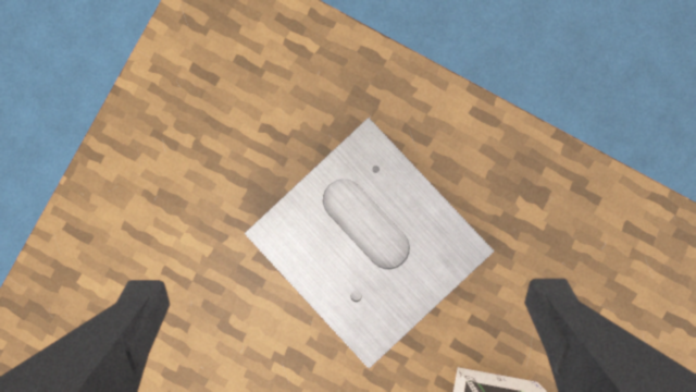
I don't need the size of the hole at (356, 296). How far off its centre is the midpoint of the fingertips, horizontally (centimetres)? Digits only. 6
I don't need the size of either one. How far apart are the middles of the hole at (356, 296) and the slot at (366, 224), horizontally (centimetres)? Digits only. 7
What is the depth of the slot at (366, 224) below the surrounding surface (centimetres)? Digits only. 1
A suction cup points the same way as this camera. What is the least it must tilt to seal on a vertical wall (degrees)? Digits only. 88
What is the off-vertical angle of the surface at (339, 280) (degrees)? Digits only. 90
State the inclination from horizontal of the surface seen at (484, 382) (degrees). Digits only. 90
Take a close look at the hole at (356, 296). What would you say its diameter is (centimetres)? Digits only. 1
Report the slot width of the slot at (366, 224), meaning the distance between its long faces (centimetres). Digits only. 4
